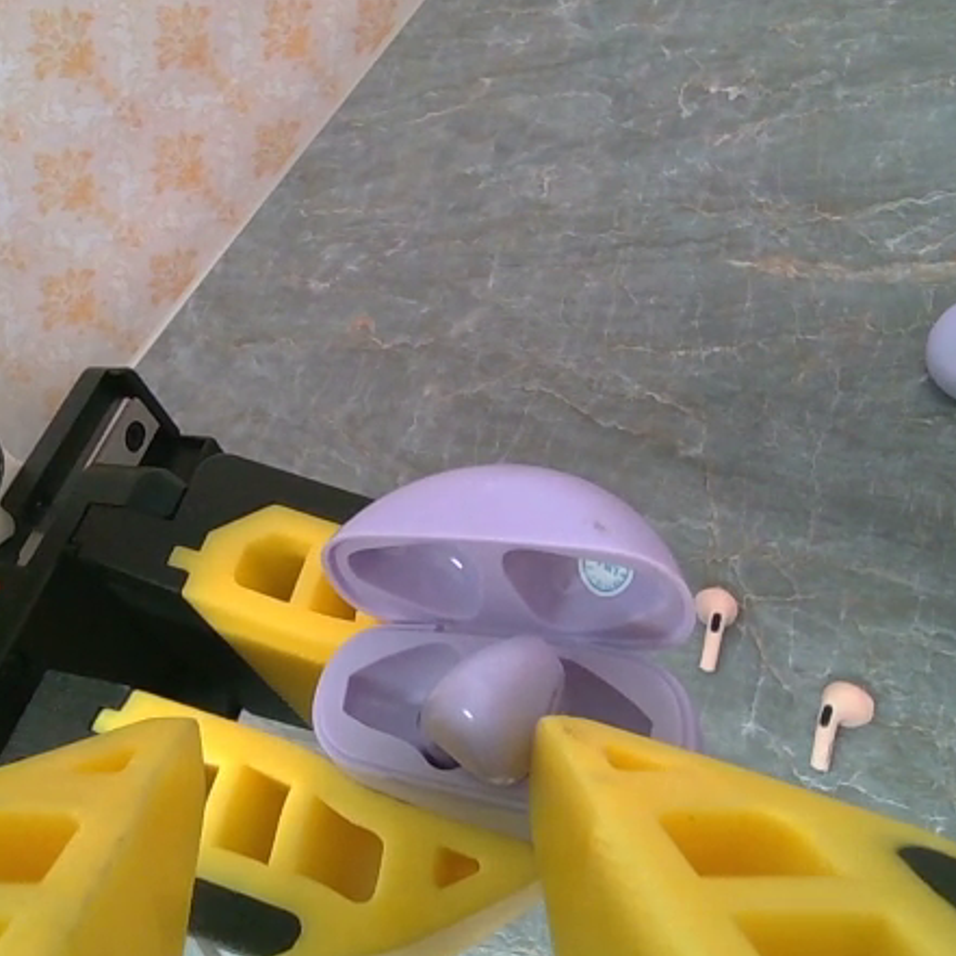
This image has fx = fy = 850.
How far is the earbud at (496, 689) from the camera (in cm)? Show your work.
True size ~ 1.7 cm
Edges: (462, 768), (519, 639)
Size in the image = sqrt((519 - 462)**2 + (768 - 639)**2) = 141 px
Distance from the camera = focal length * true size / size in the image = 850 * 1.7 / 141 = 10.2 cm
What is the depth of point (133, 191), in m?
0.68
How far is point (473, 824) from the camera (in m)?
0.11
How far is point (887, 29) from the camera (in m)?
0.43
